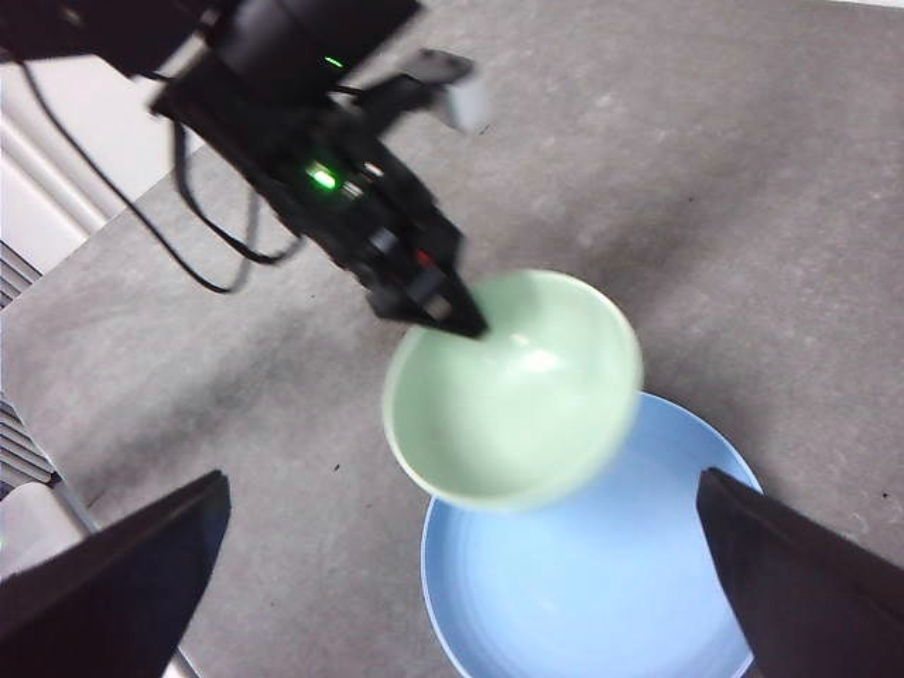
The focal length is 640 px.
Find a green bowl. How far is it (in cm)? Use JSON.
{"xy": [503, 420], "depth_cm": 35.8}
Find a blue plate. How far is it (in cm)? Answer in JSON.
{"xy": [595, 585], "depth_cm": 36.7}
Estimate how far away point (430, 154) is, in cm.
65.5
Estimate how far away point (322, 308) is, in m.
0.568
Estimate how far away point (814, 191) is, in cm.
49.0
